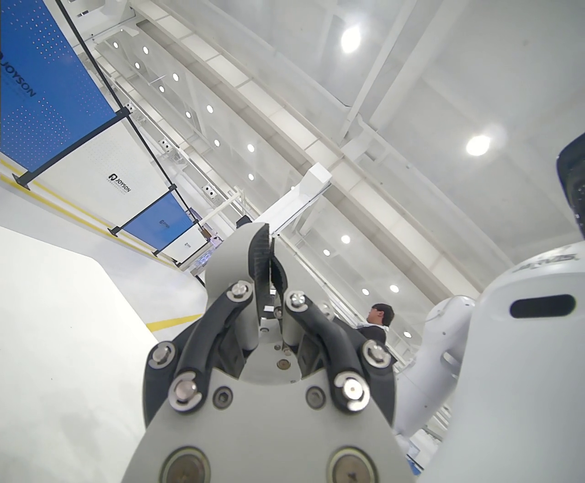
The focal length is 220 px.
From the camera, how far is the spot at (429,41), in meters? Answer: ~1.89 m
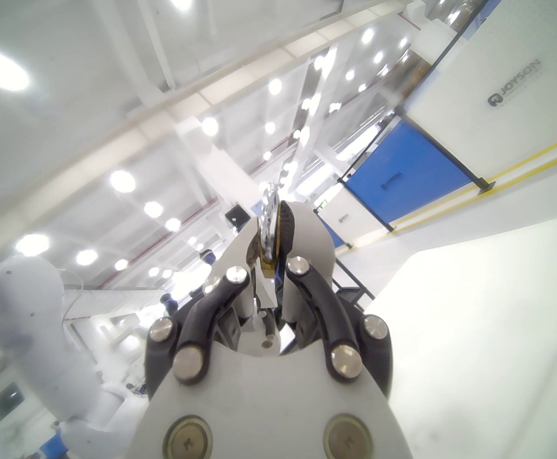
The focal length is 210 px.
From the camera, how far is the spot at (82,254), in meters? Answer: ~3.20 m
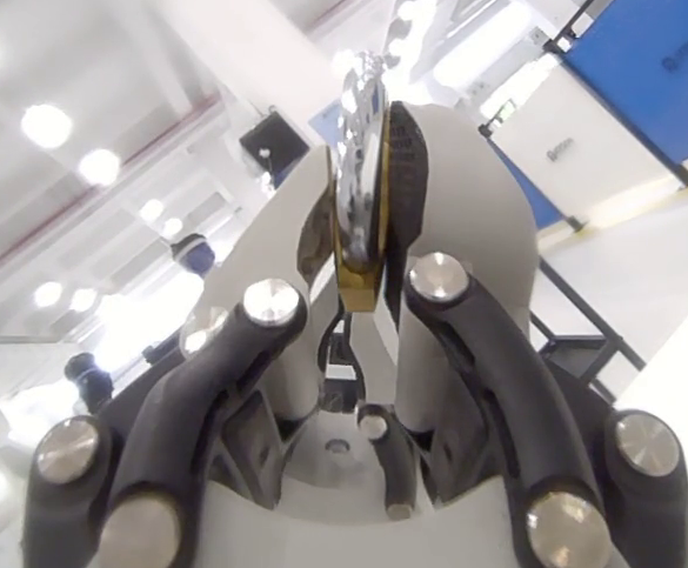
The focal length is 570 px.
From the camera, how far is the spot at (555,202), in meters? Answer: ~4.45 m
